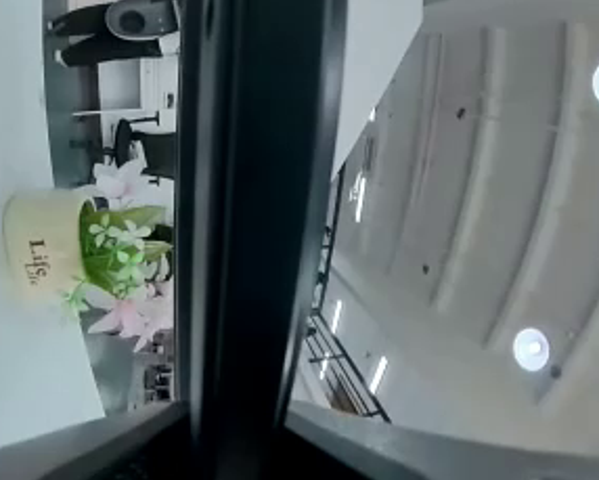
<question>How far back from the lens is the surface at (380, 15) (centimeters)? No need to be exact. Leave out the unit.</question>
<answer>290</answer>
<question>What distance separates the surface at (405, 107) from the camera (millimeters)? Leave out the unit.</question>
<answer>6205</answer>
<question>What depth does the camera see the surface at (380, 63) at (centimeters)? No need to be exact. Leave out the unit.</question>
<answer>311</answer>
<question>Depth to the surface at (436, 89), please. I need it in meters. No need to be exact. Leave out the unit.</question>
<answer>5.51</answer>
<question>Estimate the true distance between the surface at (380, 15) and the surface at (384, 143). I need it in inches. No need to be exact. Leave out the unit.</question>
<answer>160</answer>
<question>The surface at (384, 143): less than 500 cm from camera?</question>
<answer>No</answer>
